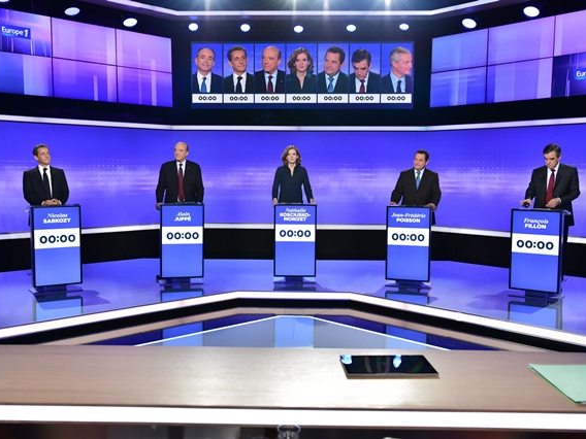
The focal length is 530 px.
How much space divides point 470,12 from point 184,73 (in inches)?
143

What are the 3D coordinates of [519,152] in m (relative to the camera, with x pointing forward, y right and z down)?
(6.46, 2.72, -0.81)

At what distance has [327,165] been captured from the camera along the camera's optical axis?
23.8 feet

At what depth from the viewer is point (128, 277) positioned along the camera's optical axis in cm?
585

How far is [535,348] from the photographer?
3.95 m

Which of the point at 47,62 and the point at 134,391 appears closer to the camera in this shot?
the point at 134,391

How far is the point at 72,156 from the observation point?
6.52 meters

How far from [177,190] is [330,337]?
2.63 metres

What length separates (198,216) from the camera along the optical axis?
543cm

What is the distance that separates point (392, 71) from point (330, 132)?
43.5 inches

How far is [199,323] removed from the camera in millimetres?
4579

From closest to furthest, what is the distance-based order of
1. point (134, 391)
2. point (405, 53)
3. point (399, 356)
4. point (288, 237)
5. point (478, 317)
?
1. point (134, 391)
2. point (399, 356)
3. point (478, 317)
4. point (288, 237)
5. point (405, 53)

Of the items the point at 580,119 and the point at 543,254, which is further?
the point at 580,119

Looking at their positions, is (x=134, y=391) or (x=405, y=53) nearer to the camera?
(x=134, y=391)

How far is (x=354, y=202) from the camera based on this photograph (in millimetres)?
7262

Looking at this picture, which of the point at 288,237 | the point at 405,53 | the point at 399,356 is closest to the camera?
the point at 399,356

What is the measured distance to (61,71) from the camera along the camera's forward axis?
20.6ft

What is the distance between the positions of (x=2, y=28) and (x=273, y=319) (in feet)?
14.3

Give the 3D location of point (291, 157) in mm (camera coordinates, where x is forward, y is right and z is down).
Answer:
(5828, -17, -681)

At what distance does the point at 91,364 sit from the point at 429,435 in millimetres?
960

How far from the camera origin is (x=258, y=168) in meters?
7.25

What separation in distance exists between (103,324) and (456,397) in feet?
11.8

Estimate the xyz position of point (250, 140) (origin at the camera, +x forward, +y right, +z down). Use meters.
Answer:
(7.20, -0.58, -1.06)
